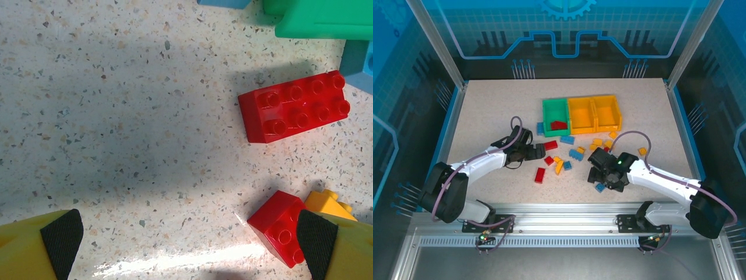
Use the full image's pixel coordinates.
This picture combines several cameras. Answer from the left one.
Operator: What is the forward (approach-axis) distance from the jaw tips to the small red brick at [279, 226]? (in m) Reply in plain English.
Robot: 0.028 metres or so.
Operator: aligned with the small red brick at [279, 226] within 0.03 metres? Reply YES or NO.
Robot: NO
Operator: Along the approach direction, how far is the yellow brick at [326, 204] past the fingertips? (in m) Reply in plain English.
Robot: 0.046 metres along the approach axis.
Operator: How far ahead of your fingertips is the long red brick at [294, 107], counting only the way the gripper faces? (in m) Reply in plain English.
Robot: I'd say 0.062 metres.
Operator: Relative move from jaws to the blue brick at [358, 64]? (in m) Reply in plain English.
Robot: The fingertips need to go 0.114 metres to the right, 0.049 metres up and 0.093 metres forward.
Operator: so is the long red brick at [294, 107] left of the tool tip or what
Reply YES or NO.
Robot: NO
Operator: lateral offset of the yellow brick at [326, 204] from the gripper fingers? (in m) Reply in plain English.
Robot: That's 0.090 metres to the right.
